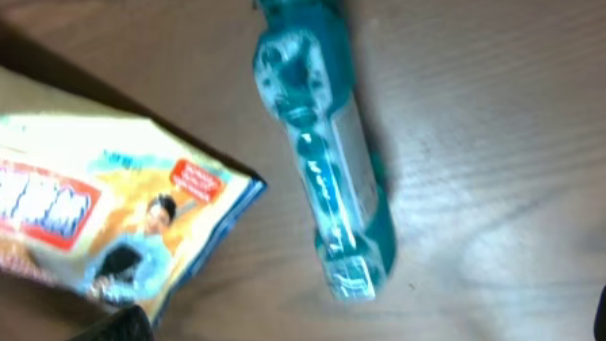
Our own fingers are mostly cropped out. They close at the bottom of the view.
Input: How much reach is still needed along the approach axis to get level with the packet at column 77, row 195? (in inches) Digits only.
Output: 5.5
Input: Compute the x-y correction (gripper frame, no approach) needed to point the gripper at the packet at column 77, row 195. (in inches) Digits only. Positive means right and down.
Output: (-6.1, 1.5)
